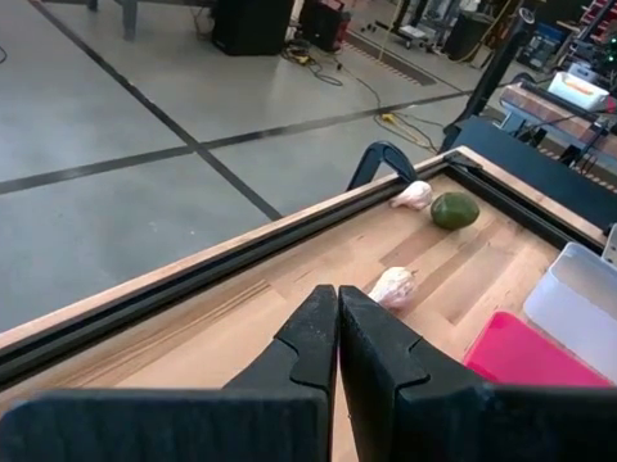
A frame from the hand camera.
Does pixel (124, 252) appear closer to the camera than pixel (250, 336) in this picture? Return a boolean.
False
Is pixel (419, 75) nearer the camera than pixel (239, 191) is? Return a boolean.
False
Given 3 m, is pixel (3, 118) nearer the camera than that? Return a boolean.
True
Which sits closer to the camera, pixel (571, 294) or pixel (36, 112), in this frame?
Pixel (571, 294)
